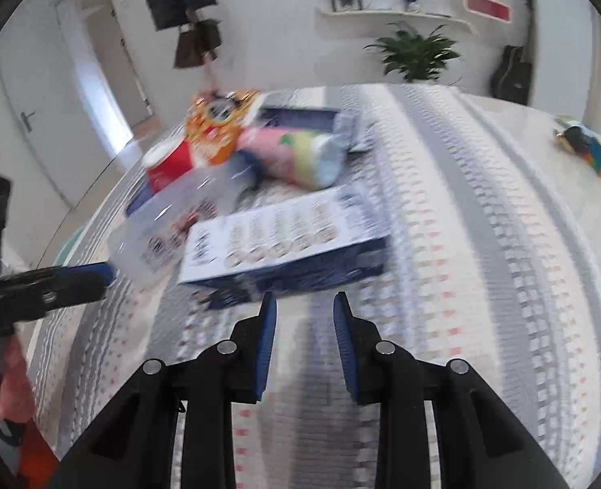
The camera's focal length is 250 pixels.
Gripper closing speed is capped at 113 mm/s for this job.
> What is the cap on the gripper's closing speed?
The closing speed is capped at 113 mm/s.
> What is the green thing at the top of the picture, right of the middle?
A leafy plant
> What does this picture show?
A black two-fingered gripper faces a small pile of packaged items, including a blue and white box and a clear plastic container, in a room with a plant in the background.
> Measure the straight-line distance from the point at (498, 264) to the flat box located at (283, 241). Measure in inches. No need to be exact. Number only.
6
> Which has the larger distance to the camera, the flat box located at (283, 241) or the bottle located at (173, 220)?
bottle
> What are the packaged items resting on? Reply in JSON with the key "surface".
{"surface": "table with a striped cloth"}
